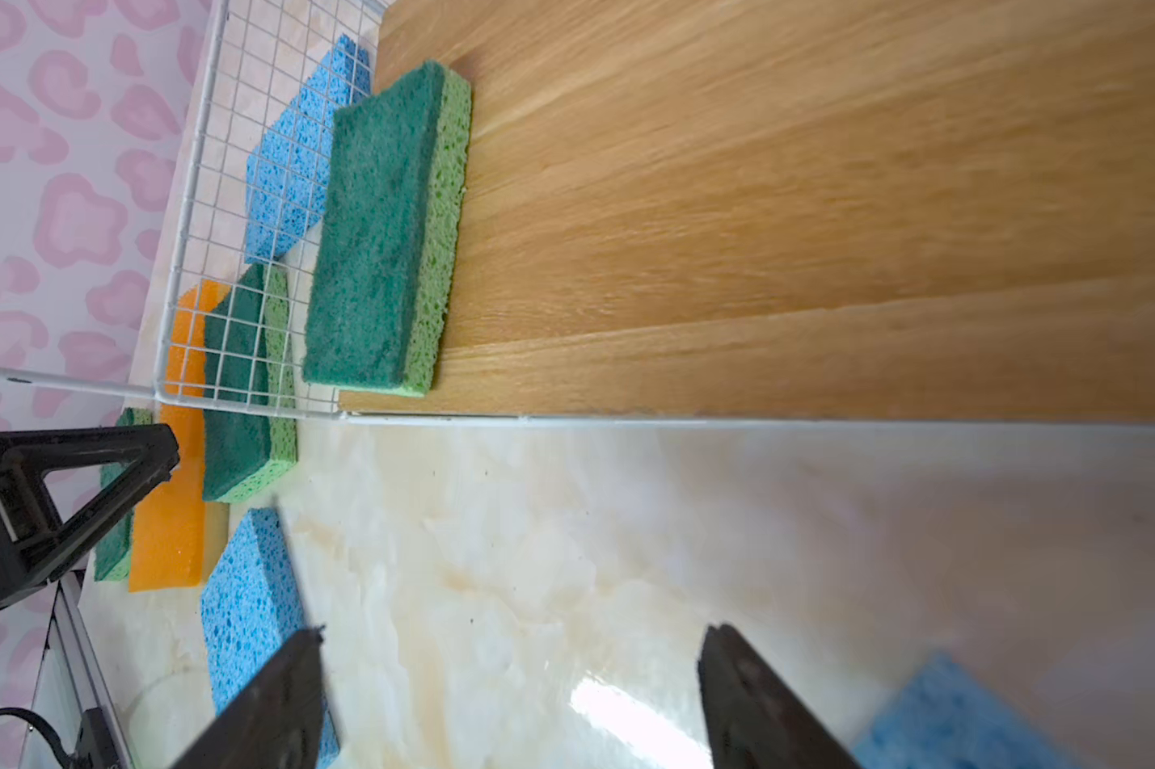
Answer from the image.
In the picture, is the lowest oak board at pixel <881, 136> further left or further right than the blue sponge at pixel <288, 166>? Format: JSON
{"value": "right"}
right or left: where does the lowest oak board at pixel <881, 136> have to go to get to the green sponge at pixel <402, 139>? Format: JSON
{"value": "left"}
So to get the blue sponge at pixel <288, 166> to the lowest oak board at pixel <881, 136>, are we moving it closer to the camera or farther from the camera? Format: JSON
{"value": "closer"}
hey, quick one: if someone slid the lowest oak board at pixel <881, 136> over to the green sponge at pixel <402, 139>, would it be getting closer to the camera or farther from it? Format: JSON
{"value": "farther"}
